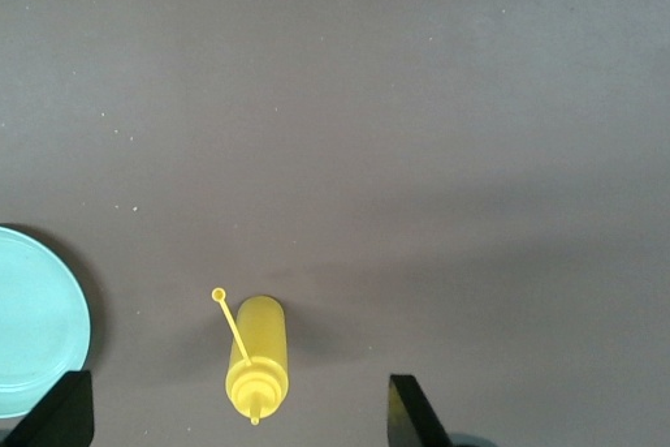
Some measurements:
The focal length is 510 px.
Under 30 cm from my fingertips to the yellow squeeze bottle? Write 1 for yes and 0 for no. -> 1
